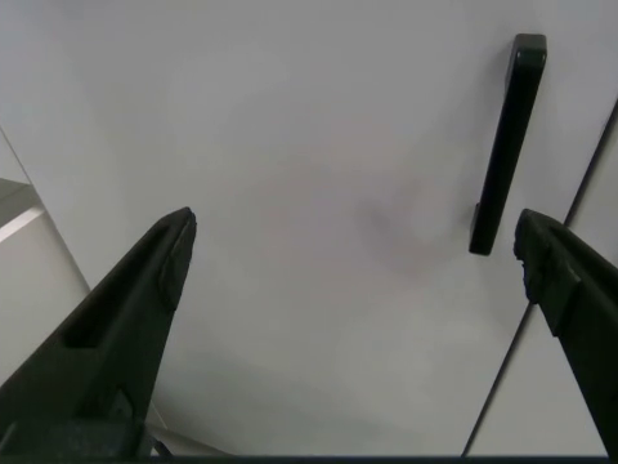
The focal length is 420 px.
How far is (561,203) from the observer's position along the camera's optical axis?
19.3 centimetres

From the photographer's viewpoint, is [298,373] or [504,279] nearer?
[504,279]

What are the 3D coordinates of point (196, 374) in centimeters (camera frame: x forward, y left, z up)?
(44.8, 11.8, -15.0)

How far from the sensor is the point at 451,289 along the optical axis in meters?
0.250

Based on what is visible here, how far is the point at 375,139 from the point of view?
211 mm

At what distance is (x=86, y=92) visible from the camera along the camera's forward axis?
0.871 ft

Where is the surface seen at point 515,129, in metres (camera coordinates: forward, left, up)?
(0.167, -0.084, 0.042)

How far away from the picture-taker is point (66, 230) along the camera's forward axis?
379 mm

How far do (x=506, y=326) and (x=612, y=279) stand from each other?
17.8 cm

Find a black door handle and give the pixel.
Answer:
(507, 142)

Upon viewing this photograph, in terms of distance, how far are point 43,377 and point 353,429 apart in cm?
37.2

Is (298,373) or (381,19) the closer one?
(381,19)

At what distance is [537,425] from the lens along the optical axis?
0.293 metres

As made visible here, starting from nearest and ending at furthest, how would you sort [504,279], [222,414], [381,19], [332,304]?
1. [381,19]
2. [504,279]
3. [332,304]
4. [222,414]

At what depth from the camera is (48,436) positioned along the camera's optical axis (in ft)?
0.200

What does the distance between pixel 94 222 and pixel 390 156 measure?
10.30 inches

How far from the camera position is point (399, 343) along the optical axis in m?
0.296

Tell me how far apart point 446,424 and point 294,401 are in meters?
0.143
